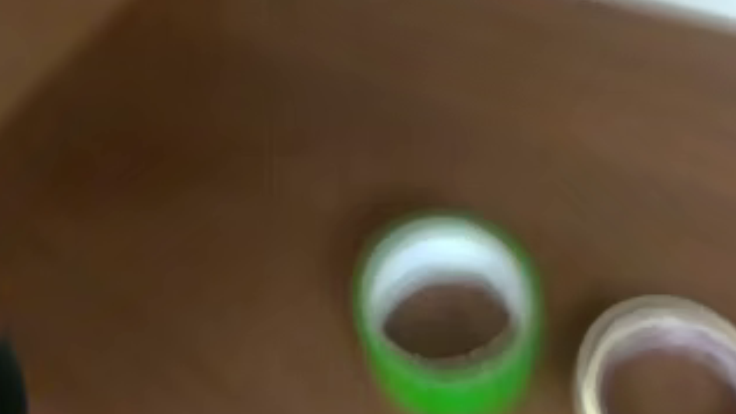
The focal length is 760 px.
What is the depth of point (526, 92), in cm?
52.9
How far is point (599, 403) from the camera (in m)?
0.383
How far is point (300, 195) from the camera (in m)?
0.488
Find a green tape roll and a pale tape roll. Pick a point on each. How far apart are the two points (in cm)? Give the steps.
Green tape roll: at (440, 249), depth ≈ 40.3 cm
Pale tape roll: at (648, 323), depth ≈ 39.0 cm
Offset across the image ≈ 11.2 cm
Depth offset = 40.3 - 39.0 = 1.3 cm
Straight-line distance = sqrt(offset across the image^2 + depth offset^2) = sqrt(11.2^2 + 1.3^2) = 11.3 cm
